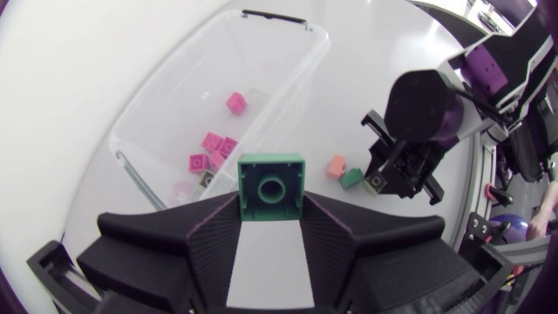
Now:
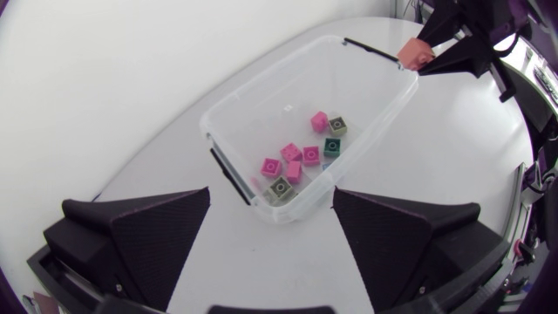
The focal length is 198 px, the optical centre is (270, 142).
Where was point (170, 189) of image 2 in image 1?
[117, 210]
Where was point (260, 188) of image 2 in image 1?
[189, 189]
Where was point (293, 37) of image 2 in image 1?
[205, 19]
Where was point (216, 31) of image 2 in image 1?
[123, 35]
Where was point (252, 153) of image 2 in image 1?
[174, 155]
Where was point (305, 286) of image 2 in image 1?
[265, 274]
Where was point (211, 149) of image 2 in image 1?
[125, 167]
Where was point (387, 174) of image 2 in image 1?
[319, 141]
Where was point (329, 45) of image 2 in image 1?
[227, 22]
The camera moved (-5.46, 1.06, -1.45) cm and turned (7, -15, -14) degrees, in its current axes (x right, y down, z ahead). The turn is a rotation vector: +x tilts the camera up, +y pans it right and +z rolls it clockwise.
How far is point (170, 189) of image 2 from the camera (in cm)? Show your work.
In image 1: (117, 210)
Lens distortion: too large to triangulate
Depth ≈ 43.0 cm
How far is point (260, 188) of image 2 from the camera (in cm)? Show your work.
In image 1: (189, 189)
Lens distortion: too large to triangulate
Depth ≈ 37.2 cm
